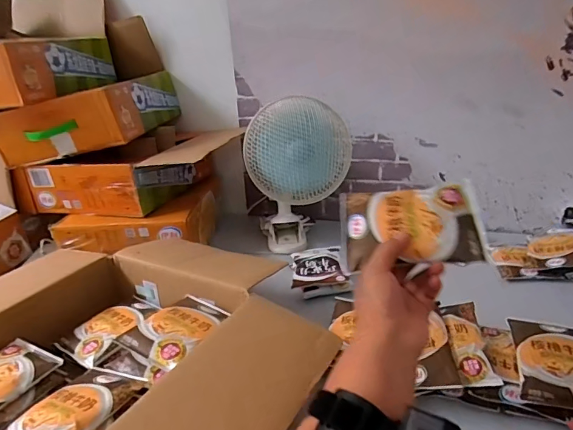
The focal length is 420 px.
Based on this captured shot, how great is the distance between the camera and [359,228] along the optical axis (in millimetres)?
440

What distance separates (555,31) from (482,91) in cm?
15.5

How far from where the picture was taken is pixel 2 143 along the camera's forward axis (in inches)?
33.23

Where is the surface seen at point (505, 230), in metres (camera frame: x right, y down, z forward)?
(0.494, 0.035, 0.960)

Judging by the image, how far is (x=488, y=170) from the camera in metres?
0.923

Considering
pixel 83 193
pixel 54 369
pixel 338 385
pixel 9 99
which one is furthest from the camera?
pixel 83 193

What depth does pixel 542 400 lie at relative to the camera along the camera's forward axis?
46.0cm

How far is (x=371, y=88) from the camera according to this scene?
3.072 feet

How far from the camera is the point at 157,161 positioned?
813 millimetres

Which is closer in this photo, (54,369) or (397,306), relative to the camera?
(397,306)

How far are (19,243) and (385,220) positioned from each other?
2.697 ft

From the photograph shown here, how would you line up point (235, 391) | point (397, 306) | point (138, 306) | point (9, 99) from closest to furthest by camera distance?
point (397, 306) < point (235, 391) < point (138, 306) < point (9, 99)

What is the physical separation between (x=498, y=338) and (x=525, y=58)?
1.862 feet

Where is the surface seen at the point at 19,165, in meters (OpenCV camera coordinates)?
(-0.542, -0.101, 0.864)

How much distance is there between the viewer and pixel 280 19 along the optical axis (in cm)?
93.5

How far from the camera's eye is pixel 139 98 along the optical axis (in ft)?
2.919

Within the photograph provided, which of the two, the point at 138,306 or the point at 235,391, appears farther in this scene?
the point at 138,306

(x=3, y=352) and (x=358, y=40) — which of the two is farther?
(x=358, y=40)

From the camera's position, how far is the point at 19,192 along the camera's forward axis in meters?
0.896

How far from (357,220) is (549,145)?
65.2 cm

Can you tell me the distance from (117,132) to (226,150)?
1.058 feet

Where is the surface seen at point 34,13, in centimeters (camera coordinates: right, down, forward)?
(-59.3, -47.6, 100.2)

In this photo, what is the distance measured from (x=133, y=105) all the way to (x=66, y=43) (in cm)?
20.5
